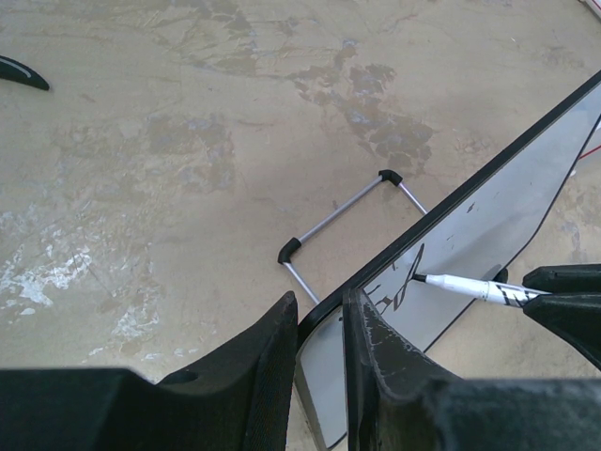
Input: If the box drawn around the thin metal leg at x=290, y=268 is expanded until it covers the marker at x=500, y=293 too, which vertical edge of the box stays where it was, the left or right one?
Output: left
Input: If this image is rotated 90 degrees clockwise, would the marker at x=500, y=293 end up above or below the gripper?
Output: below
Input: Assuming they are the same real size, which would fill more of this camera's frame, the marker at x=500, y=293 or the thin metal leg at x=290, y=268?
Output: the marker
Input: If the gripper pushed the thin metal leg at x=290, y=268 sideways away from itself, which way would the thin metal leg at x=290, y=268 slide, right or left, from the camera's view?
Output: left
Input: With fake shallow focus locked on the nearest part of the scene, which of the thin metal leg at x=290, y=268 or the marker at x=500, y=293 would look softer?
Output: the thin metal leg
